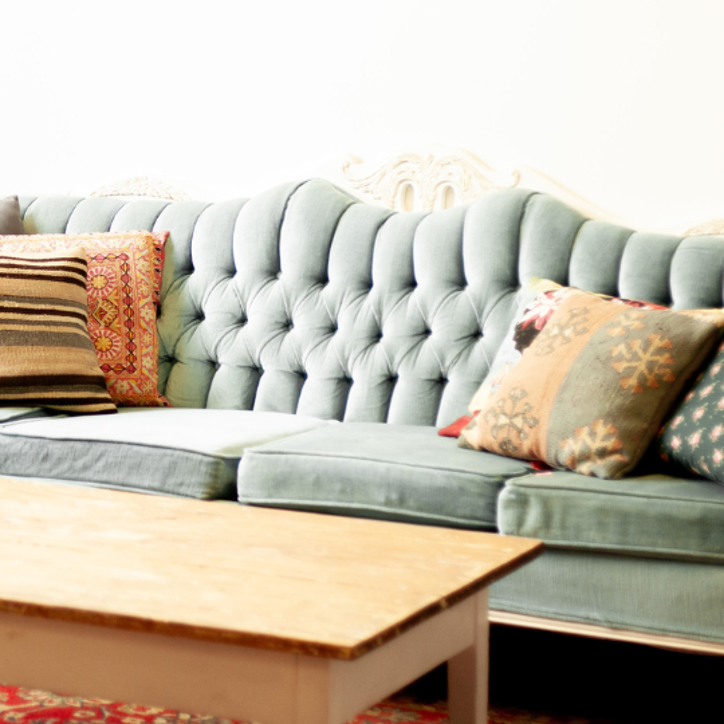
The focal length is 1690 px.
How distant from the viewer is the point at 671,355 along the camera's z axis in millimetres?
3081

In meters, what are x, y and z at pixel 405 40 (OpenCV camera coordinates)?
(0.10, -0.74, 3.87)

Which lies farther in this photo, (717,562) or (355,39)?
(355,39)

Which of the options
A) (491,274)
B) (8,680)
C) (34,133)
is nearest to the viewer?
(8,680)

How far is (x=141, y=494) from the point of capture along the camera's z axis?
307 cm

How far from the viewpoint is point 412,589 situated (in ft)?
7.85

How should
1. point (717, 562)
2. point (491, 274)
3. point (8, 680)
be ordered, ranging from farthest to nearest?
point (491, 274) → point (717, 562) → point (8, 680)

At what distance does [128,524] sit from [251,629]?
1.85ft

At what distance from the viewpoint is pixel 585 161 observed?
12.3ft

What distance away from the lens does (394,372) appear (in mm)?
3628

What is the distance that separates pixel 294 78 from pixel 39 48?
70 cm

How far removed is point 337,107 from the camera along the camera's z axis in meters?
3.95

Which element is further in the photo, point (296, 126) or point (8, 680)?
point (296, 126)

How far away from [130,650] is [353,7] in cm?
201

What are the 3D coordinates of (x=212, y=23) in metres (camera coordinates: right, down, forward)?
(-0.36, -0.82, 4.04)

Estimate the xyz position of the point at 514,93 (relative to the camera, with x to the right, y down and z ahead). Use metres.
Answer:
(0.34, -0.60, 3.80)

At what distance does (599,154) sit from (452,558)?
1.46 metres

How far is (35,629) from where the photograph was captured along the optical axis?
2.39 m

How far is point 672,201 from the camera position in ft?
12.1

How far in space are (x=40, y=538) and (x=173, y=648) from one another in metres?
0.40

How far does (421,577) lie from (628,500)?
24.7 inches

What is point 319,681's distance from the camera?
2.22m

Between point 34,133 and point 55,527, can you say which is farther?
point 34,133
